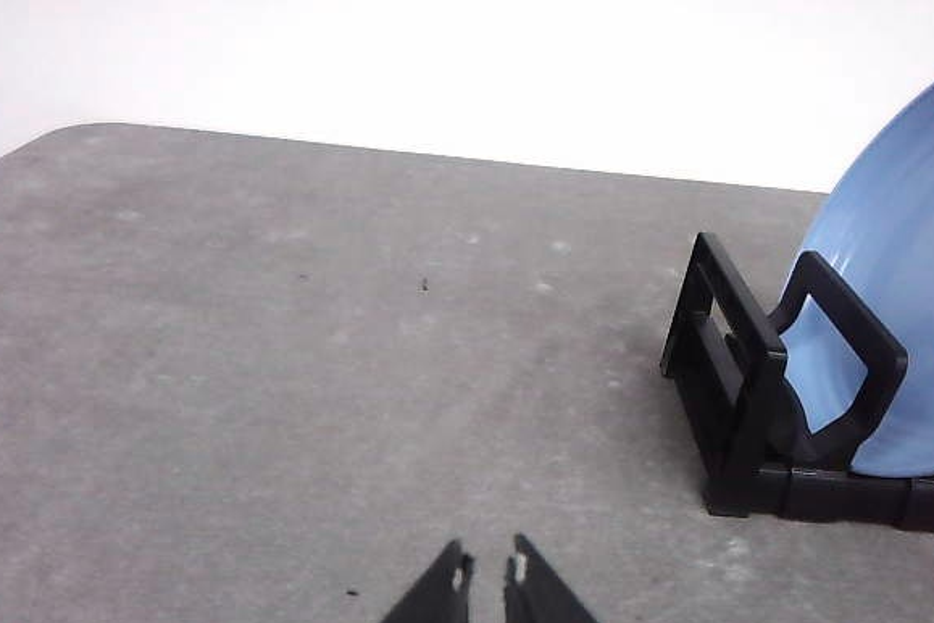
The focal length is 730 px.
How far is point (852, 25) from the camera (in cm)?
63.2
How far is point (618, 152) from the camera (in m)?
0.70
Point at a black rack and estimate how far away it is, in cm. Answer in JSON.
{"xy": [767, 464], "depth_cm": 30.9}
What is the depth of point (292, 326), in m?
0.41
